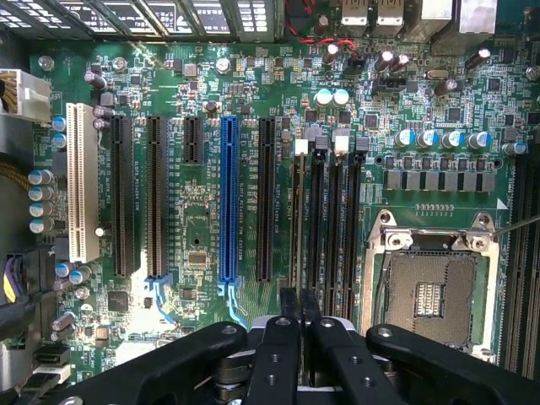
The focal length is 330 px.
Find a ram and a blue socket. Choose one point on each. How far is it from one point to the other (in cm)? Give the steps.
Ram: at (297, 221), depth: about 18.6 cm
Blue socket: at (229, 202), depth: about 18.1 cm
Offset across the image: about 3.9 cm
Depth offset = 18.6 - 18.1 = 0.5 cm
Distance = sqrt(offset across the image^2 + depth offset^2) = sqrt(3.9^2 + 0.5^2) = 3.9 cm
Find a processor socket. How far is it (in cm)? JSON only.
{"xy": [430, 297], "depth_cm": 19.0}
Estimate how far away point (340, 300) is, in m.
0.191
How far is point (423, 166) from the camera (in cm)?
18.5
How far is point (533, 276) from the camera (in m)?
0.186
